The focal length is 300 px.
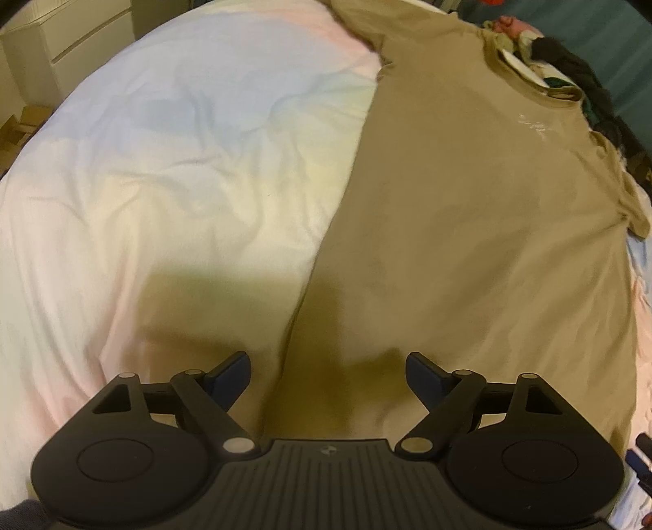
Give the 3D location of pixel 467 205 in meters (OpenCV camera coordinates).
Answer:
(0.113, -0.066, 0.226)

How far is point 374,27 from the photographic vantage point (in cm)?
27.6

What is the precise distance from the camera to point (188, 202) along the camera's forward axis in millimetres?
173

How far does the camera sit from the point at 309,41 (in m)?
0.25

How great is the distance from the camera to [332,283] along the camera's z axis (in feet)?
0.61

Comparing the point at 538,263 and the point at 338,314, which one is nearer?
the point at 338,314

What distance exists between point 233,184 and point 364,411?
0.16 m

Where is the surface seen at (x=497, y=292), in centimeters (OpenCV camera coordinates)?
(13.0, 0.4, 20.9)

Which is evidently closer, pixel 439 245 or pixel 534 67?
pixel 439 245

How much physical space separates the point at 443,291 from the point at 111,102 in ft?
1.04

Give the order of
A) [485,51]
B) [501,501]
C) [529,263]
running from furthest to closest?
1. [485,51]
2. [529,263]
3. [501,501]

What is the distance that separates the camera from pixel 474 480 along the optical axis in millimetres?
46

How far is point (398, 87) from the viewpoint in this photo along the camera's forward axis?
25.2 centimetres

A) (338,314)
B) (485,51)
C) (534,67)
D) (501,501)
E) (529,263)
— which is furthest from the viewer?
(534,67)

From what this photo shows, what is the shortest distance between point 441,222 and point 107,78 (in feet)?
1.12

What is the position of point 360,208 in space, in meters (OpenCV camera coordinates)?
(0.022, -0.053, 0.204)

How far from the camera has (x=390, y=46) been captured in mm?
271

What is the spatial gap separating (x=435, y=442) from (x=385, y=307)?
130mm

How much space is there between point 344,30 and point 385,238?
288mm

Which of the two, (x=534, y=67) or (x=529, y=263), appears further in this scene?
(x=534, y=67)

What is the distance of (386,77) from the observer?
0.25 m

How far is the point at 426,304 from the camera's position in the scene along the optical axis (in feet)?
0.64

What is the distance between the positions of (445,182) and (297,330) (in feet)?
0.55
